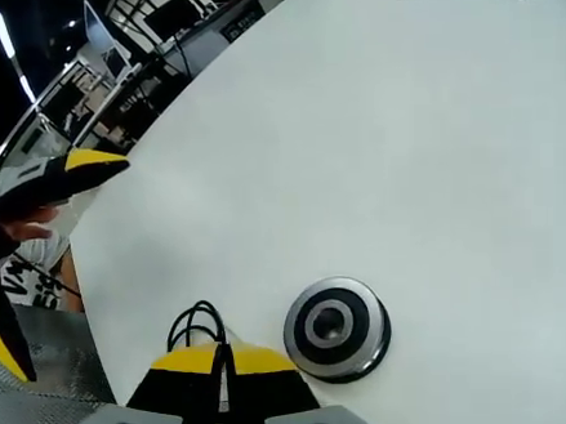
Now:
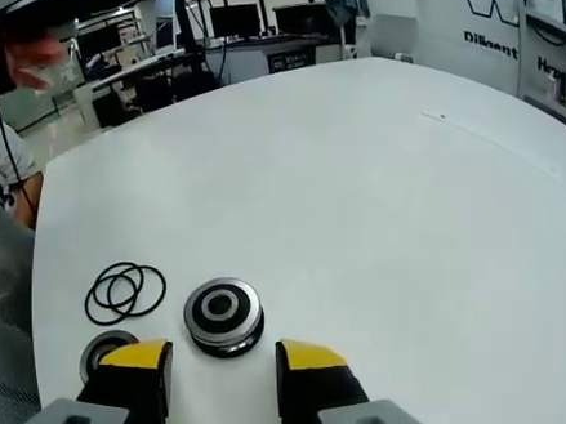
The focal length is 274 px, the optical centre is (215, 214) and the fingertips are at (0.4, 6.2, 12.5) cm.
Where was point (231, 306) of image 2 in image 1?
[344, 319]
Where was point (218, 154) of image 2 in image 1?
[227, 140]
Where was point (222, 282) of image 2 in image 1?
[316, 291]
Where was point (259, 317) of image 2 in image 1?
[383, 316]
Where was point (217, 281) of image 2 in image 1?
[309, 292]
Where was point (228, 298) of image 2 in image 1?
[336, 309]
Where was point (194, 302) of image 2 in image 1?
[293, 332]
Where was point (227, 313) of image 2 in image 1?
[343, 332]
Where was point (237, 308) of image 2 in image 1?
[353, 319]
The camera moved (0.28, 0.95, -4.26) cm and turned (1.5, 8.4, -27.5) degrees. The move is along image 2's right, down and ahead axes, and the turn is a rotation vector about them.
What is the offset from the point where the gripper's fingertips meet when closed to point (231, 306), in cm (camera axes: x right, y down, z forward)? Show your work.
In image 1: (344, 319)
Lens distortion: too large to triangulate
Depth ~ 13.7 cm
Right of the camera ~ 0.8 cm
Down from the camera ~ 4.8 cm
Offset = (right, down, depth) - fingertips = (0.8, 4.8, 13.7) - (0.4, 6.2, 12.5) = (0.4, -1.4, 1.2) cm
If I closed now, would that point be between the fingertips? maybe
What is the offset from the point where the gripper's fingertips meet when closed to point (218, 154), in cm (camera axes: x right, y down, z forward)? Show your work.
In image 1: (227, 140)
Lens distortion: small
Corrected for the turn = (227, 140) rotated by (-1.5, -8.4, 27.5) degrees = (219, 152)
Parallax in y = 152 - 154 = -2 px, too small to triangulate
Depth ~ 33.0 cm
Right of the camera ~ 0.4 cm
Down from the camera ~ -7.5 cm
Offset = (right, down, depth) - fingertips = (0.4, -7.5, 33.0) - (0.4, 6.2, 12.5) = (0.0, -13.7, 20.5) cm
If I closed now, would that point be between the fingertips? no
